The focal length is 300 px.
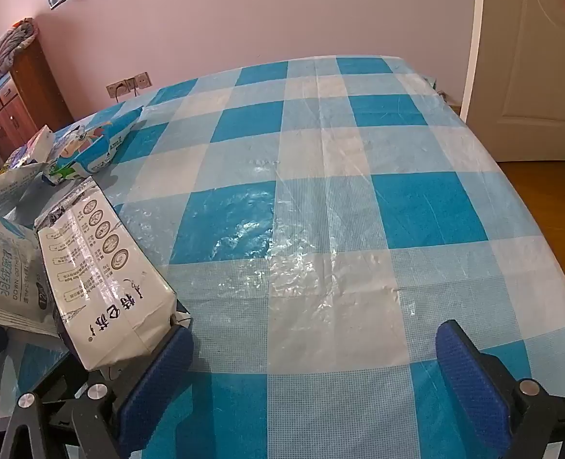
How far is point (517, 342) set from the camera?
94 mm

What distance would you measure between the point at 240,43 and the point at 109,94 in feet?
3.03

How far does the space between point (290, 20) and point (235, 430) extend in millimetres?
1363

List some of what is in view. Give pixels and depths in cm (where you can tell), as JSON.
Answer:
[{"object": "flattened carton", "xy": [115, 291], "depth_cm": 11.8}, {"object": "door", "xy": [551, 35]}, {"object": "tablecloth", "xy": [362, 194], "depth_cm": 16.3}]

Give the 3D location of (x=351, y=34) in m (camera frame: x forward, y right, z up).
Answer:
(1.049, 0.265, 0.833)

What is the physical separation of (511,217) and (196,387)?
18.7 centimetres

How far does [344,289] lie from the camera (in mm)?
128

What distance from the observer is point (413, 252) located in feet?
0.44

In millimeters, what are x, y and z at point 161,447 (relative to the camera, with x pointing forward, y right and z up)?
(93, -54, -89)

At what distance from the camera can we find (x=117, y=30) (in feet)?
3.75

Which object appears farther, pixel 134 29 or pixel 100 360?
pixel 134 29

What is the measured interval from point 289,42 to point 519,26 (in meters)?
0.93

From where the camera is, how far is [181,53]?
1.25 m

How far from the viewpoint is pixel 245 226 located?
0.529ft

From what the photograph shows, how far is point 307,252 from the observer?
5.66 inches

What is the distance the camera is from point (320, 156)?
0.623 feet

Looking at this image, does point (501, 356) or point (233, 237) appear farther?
point (233, 237)

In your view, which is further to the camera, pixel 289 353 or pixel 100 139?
pixel 100 139
